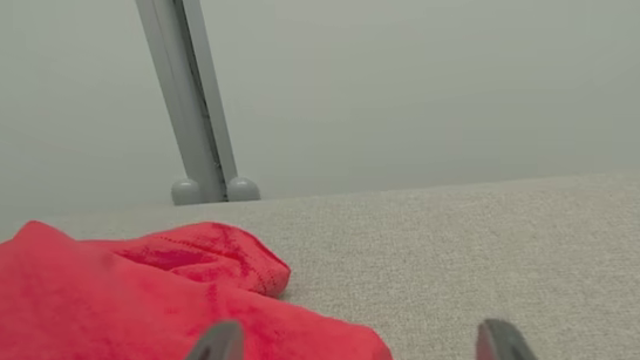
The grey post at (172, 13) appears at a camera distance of 702mm.
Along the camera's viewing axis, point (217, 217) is 421mm out.
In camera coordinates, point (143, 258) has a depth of 304mm.
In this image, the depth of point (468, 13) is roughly 661mm.
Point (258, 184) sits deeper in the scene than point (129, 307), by 571mm.
